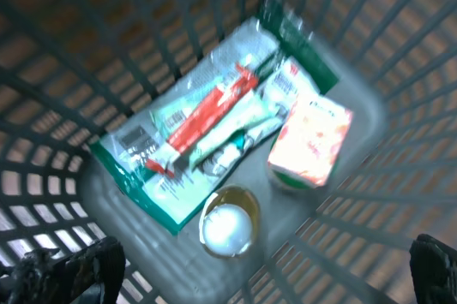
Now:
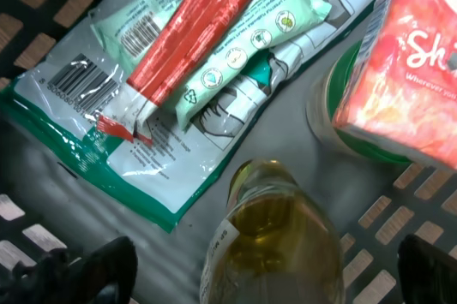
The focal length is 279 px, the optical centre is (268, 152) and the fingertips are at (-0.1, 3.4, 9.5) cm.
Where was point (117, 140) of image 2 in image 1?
[150, 175]
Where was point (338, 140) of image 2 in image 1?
[277, 178]
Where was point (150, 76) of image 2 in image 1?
[178, 138]
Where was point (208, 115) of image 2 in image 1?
[207, 163]
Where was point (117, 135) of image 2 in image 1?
[154, 170]
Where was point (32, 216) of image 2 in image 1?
[90, 218]
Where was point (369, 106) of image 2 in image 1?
[278, 155]
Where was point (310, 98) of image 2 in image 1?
[266, 157]
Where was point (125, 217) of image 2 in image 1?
[146, 225]
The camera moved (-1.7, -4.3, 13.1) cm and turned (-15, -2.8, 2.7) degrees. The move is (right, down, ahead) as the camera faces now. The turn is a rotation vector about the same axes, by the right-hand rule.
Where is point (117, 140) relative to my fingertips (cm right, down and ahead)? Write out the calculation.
In image 1: (150, 175)
Lens distortion: small
Without the rotation = (150, 175) rotated by (15, 2.8, -2.7) degrees = (164, 107)
Disparity in x = 164 - 117 = 47 px
Pixels from centre = 164 - 268 = -104 px
Depth = (focal length * move right - pixels from centre * move ahead) / disparity = (279 * (-1.7) - (-104) * 13.1) / 47 = (-474.3 - (-1362.4)) / 47 = 888.1 / 47 = 18.9 cm
Right of the camera ~ -10.4 cm
Down from the camera ~ -0.8 cm
Offset = (right, down, depth) - fingertips = (-10.4, -0.8, 18.9) - (-0.1, 3.4, 9.5) = (-10.3, -4.2, 9.4) cm
Would the fingertips close on that exact spot? no
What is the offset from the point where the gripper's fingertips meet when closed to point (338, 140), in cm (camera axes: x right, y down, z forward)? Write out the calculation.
In image 1: (277, 178)
Lens distortion: small
Without the rotation = (277, 178) rotated by (15, 2.8, -2.7) degrees = (290, 104)
Disparity in x = 290 - 338 = -48 px
Pixels from centre = 290 - 268 = 22 px
Depth = (focal length * move right - pixels from centre * move ahead) / disparity = (279 * (-1.7) - 22 * 13.1) / (-48) = (-474.3 - 288.2) / (-48) = -762.5 / (-48) = 15.9 cm
Right of the camera = (x - centre x) * depth / focal length = (338 - 268) * 15.9 / 279 = 4.0 cm
Down from the camera = (y - centre y) * depth / focal length = (140 - 152) * 15.9 / 279 = -0.7 cm
Offset = (right, down, depth) - fingertips = (4.0, -0.7, 15.9) - (-0.1, 3.4, 9.5) = (4.1, -4.1, 6.4) cm
Would the fingertips close on that exact spot? no
